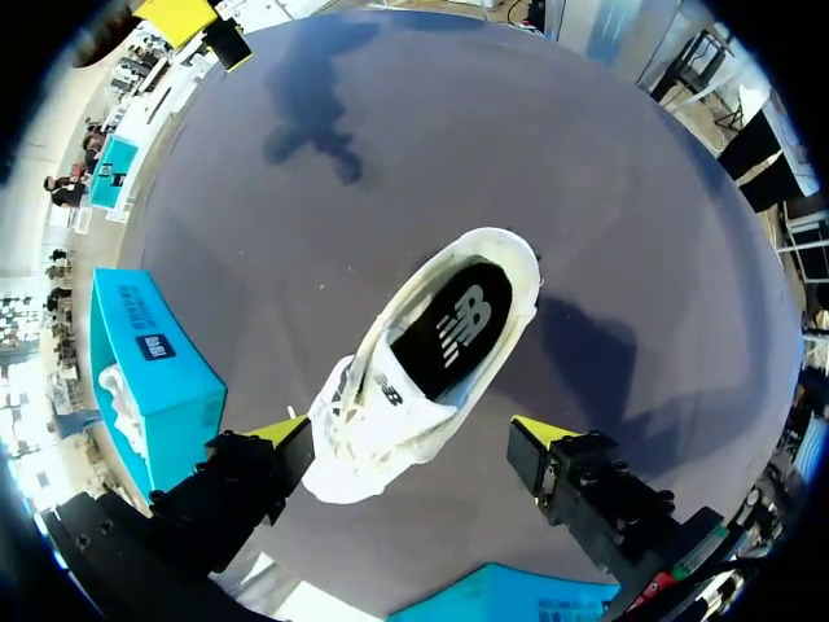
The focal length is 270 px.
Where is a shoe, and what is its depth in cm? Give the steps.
Location: (390, 404)
Endpoints: (371, 327), (469, 410)
Size in the image = √((469 − 371)² + (410 − 327)²) = 128 px
Real size ≈ 7.1 cm
Distance = focal length × real size / size in the image = 270 × 7.1 / 128 = 15.0 cm
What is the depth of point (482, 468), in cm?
23.4
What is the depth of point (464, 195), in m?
0.230
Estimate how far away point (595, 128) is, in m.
0.194
